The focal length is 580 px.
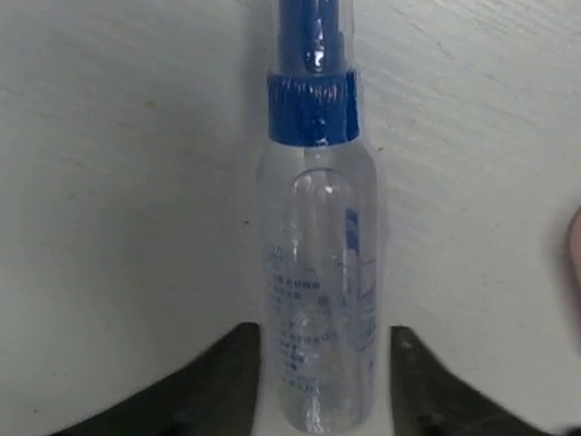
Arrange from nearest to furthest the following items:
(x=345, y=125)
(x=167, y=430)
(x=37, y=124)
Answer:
(x=167, y=430), (x=345, y=125), (x=37, y=124)

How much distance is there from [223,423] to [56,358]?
114 millimetres

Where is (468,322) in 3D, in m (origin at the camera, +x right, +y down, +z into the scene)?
(0.062, 0.036, 0.193)

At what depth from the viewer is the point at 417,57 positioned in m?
0.16

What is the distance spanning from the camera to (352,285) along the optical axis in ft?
0.50

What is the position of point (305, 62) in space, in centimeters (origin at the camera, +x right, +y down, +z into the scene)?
(0.4, -3.6, 13.7)

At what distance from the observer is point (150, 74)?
0.16 meters

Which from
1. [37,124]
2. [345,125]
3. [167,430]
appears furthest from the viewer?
[37,124]

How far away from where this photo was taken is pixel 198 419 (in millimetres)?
87

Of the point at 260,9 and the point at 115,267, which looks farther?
the point at 115,267

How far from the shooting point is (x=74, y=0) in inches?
6.02

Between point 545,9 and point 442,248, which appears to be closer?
point 545,9

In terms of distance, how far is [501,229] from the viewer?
0.588ft

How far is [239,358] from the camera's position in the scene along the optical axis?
4.60 inches

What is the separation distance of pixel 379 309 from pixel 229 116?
7.8 cm

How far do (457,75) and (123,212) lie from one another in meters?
0.10

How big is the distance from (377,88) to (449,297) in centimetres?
7.4

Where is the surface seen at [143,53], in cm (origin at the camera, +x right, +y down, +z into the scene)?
(-3.8, -4.2, 15.8)

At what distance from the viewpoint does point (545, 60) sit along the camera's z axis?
159mm

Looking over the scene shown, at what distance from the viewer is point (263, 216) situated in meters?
0.15

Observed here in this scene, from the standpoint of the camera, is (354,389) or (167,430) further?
(354,389)

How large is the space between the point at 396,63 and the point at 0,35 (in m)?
0.10

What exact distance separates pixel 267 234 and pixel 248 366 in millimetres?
37
